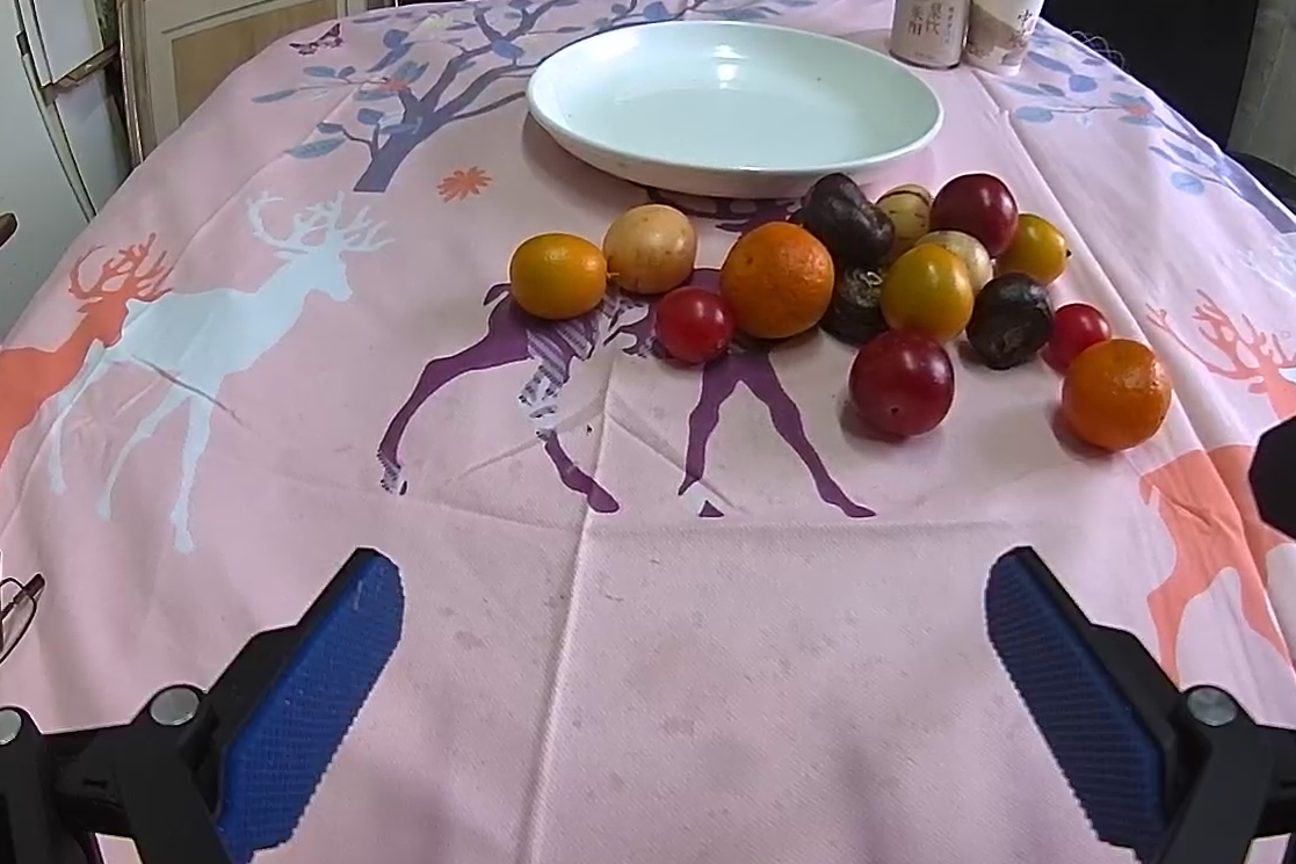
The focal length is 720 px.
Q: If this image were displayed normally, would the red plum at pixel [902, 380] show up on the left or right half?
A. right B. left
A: A
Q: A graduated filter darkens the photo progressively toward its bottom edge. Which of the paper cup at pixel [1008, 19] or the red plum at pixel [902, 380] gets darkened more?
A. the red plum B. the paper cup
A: A
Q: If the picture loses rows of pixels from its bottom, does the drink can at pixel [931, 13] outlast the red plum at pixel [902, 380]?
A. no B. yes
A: B
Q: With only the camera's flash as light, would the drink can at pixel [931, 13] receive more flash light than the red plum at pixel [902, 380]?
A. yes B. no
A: B
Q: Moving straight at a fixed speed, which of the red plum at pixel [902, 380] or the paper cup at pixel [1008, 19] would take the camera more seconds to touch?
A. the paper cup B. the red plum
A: A
